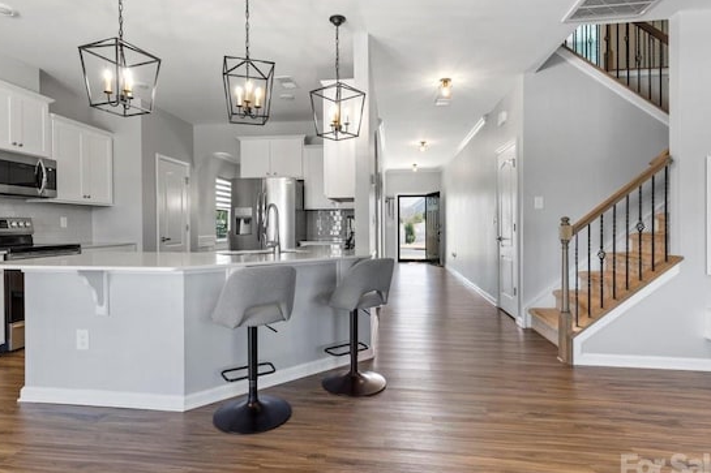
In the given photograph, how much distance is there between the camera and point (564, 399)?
294 centimetres

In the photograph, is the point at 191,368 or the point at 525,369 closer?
the point at 191,368

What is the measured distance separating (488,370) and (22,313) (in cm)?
414

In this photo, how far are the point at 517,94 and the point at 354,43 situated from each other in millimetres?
2167

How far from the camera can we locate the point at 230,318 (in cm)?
246

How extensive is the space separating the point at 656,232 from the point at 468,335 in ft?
6.54

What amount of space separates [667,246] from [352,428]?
118 inches

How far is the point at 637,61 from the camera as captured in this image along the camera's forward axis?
17.1 feet

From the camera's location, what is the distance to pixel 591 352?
368cm

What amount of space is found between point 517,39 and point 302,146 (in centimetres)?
329

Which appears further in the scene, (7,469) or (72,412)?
(72,412)

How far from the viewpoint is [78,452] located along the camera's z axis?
7.08 ft

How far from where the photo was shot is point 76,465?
2.03 metres

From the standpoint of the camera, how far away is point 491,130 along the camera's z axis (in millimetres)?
6468

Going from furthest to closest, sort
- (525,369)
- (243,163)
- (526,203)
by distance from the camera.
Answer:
(243,163) → (526,203) → (525,369)

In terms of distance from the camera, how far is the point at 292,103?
19.1ft

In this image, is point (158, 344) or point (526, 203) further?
point (526, 203)

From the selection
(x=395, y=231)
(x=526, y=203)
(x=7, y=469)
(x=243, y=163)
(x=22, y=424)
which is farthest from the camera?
(x=395, y=231)

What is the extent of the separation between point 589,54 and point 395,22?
3506mm

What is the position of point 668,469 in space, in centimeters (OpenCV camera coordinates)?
(143, 107, 208)

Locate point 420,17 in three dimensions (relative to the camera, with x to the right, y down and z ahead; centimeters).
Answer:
(49, -167, 353)

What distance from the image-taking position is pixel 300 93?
214 inches

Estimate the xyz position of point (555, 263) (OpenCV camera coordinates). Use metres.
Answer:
(2.11, 0.29, 4.87)
